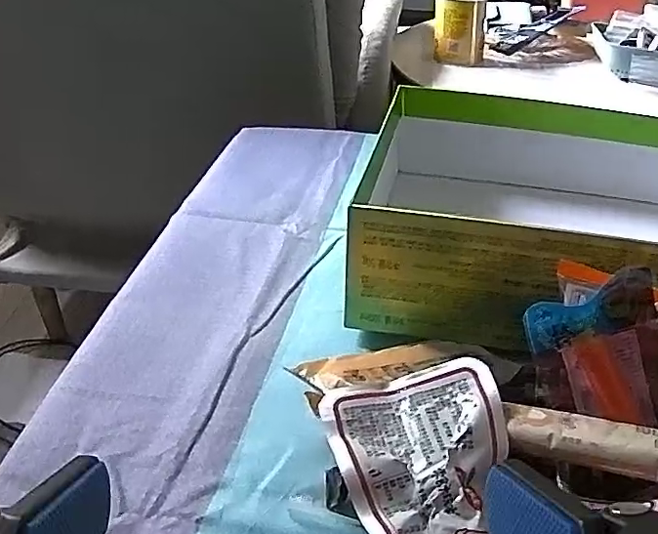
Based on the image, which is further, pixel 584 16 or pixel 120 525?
pixel 584 16

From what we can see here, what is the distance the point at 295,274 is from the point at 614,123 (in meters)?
0.254

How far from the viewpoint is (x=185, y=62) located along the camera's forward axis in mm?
741

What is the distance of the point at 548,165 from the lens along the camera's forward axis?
20.09 inches

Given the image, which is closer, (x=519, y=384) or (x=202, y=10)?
(x=519, y=384)

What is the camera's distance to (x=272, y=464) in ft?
0.984

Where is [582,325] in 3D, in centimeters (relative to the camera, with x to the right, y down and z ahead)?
(10.4, 2.3, 28.7)

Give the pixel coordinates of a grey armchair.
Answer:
(117, 56)

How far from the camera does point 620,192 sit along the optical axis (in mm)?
508

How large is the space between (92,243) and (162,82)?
15.34 inches

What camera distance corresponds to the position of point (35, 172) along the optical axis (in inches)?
37.29

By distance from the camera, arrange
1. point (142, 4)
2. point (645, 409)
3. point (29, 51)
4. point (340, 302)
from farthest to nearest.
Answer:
point (29, 51)
point (142, 4)
point (340, 302)
point (645, 409)

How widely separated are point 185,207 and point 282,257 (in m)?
0.096

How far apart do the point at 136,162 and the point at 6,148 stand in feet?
0.612

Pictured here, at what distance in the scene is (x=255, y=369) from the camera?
0.352 m

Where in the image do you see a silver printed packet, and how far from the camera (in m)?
[425, 466], 0.262 m

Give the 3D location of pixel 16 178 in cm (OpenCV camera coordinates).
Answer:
(-43.8, -12.8, 96.0)

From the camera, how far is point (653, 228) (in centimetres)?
47.4

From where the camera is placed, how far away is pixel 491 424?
0.269 metres
